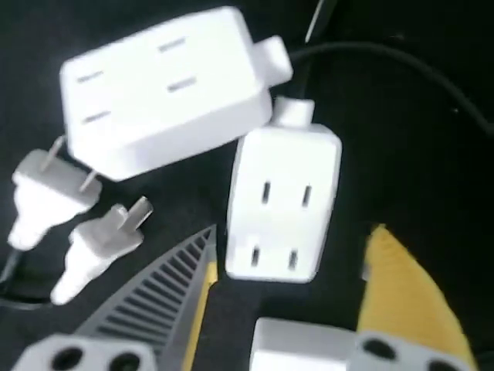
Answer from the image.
At its longest, the white adapter block at x=165, y=94 measures roughly 6 centimetres.
Width-wise, the white adapter block at x=165, y=94 comes in at 3 centimetres.
From the lens, the white adapter block at x=165, y=94 is about 9 centimetres away.
